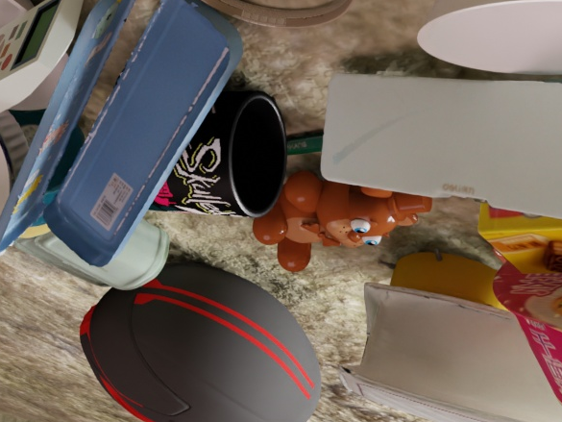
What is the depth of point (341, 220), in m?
0.619
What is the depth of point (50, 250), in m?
0.816
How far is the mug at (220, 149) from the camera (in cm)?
58.1
